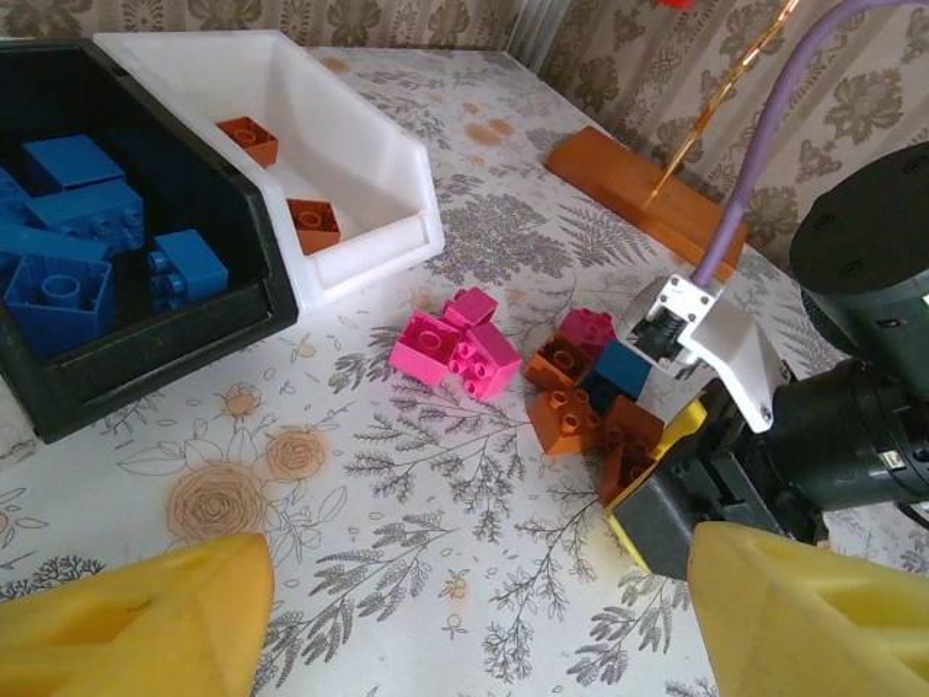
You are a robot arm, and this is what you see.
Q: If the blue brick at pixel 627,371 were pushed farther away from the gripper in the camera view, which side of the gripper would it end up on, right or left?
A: right
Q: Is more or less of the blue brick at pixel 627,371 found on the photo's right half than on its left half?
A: more
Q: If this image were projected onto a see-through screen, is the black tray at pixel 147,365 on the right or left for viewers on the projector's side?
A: left
